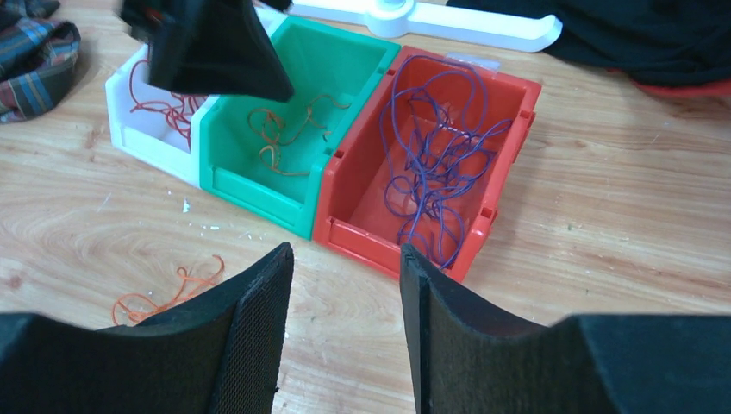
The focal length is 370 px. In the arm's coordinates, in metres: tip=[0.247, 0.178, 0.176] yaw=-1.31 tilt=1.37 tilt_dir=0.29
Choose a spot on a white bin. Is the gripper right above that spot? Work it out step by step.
White bin: at (128, 121)
Spot straight below the gripper: (380, 328)
Offset right in the image ≈ -0.243 m
Offset up in the image ≈ 0.191 m
Image right, in the arm's axes = (cos(yaw), sin(yaw)) = (cos(-1.31), sin(-1.31)) = (0.258, -0.966)
Image up, in the arm's axes = (-sin(yaw), cos(yaw)) = (0.966, 0.258)
Move = offset right × image right + offset up × image up = -0.243 × (0.258, -0.966) + 0.191 × (0.966, 0.258) = (0.122, 0.284) m
Target = tip + move = (0.247, 0.178) + (0.122, 0.284) = (0.369, 0.462) m
Distance to move = √(0.122² + 0.284²) = 0.309 m
Lined up (within 0.02 m)? 0.309 ≥ 0.02, so no
